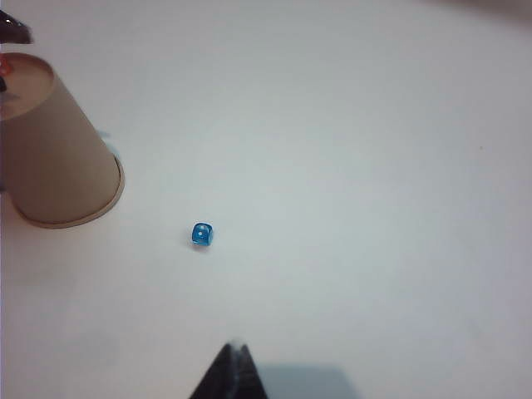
1. What's the spacing between the jaw tips and the blue cube at pixel 202,233 (cm)? No need to be exact. Don't use digits.
sixteen centimetres
